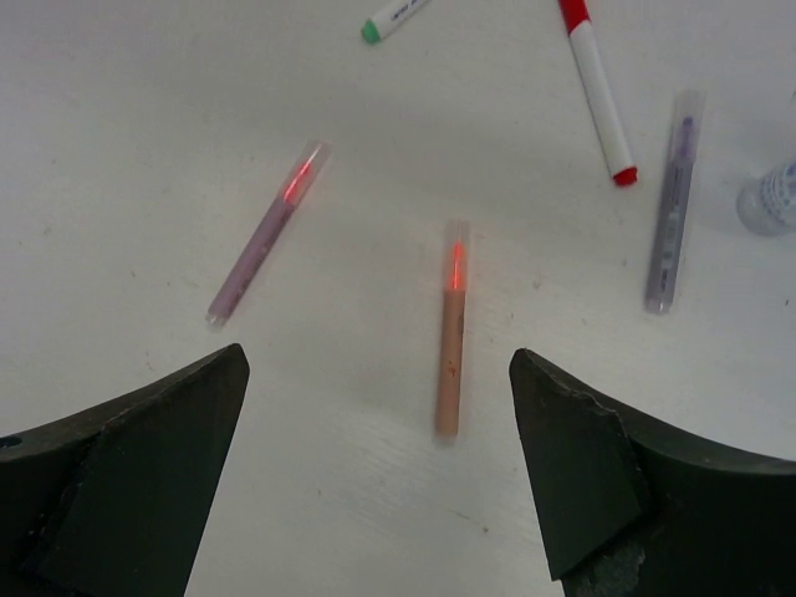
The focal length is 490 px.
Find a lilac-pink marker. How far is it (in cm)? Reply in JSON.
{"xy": [316, 152], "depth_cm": 28.5}
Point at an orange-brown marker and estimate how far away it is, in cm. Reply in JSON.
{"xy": [457, 258], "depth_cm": 26.2}
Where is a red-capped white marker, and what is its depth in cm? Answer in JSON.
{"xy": [623, 168], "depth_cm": 25.6}
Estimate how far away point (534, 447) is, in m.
0.126
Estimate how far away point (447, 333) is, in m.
0.259
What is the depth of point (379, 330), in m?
0.270
